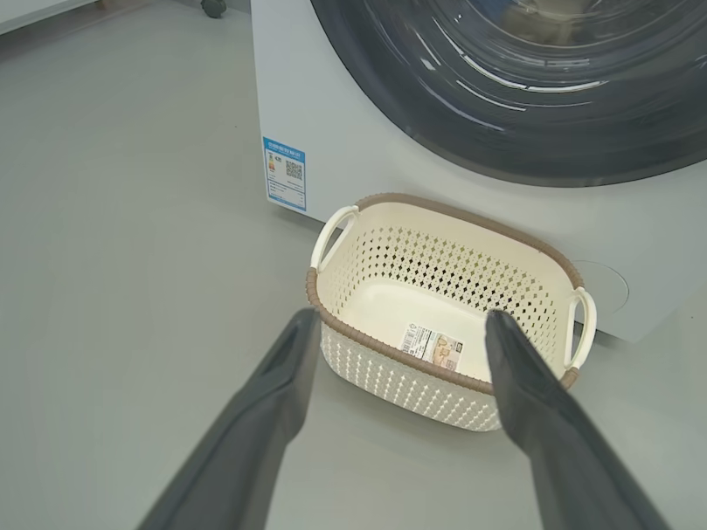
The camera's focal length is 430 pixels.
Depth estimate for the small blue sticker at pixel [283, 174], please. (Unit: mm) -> 640 mm
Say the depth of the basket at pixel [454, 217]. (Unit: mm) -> 537 mm
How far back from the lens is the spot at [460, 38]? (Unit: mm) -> 410 mm
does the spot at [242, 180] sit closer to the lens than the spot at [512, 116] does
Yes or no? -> No
